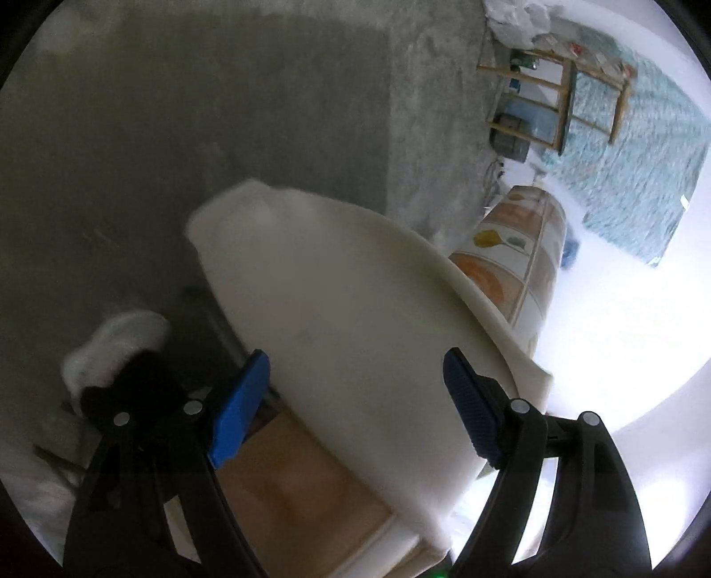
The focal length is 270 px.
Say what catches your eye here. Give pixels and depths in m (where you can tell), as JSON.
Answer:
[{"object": "grey floor", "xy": [222, 110], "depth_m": 0.266}, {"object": "wooden shelf", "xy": [567, 90]}, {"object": "jacket", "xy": [338, 312]}]

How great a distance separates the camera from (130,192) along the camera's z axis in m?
0.22

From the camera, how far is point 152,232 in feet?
0.83

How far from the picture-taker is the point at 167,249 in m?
0.28

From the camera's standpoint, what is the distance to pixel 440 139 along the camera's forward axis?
0.74 meters

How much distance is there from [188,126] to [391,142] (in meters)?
0.46

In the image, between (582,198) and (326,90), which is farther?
(582,198)

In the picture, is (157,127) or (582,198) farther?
(582,198)

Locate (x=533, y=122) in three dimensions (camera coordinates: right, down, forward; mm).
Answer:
(1028, -948, 1160)

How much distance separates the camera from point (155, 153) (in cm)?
22.4

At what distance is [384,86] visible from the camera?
47.9cm

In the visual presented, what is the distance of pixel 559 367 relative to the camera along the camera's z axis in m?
2.15

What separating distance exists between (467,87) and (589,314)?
2016mm

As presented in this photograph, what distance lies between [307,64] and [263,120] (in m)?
0.13

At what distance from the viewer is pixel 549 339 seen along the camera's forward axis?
6.860 ft

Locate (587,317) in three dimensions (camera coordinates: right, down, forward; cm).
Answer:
(191.7, 27.7, 168.4)

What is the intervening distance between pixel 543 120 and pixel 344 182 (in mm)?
1433

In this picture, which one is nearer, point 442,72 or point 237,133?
point 237,133
